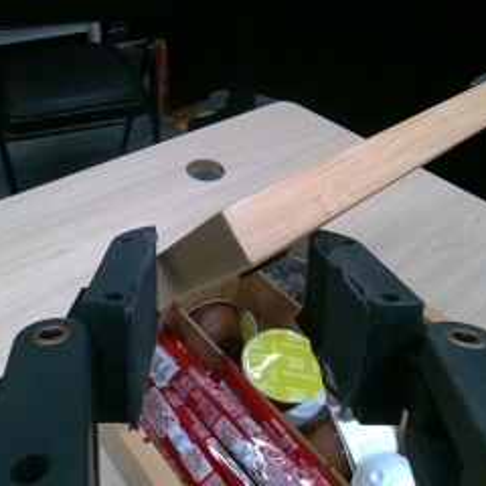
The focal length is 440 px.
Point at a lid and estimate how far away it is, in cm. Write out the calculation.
Pixel: (278, 359)
Endpoints: (268, 330), (292, 401)
Span in the image = sqrt((292 - 268)^2 + (401 - 330)^2) = 75 px
Actual span: about 4.9 cm
Distance = focal length * actual span / span in the image = 440 * 4.9 / 75 = 28.7 cm
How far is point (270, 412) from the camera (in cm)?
24.9
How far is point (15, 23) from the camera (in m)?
0.97
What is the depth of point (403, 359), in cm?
7.4
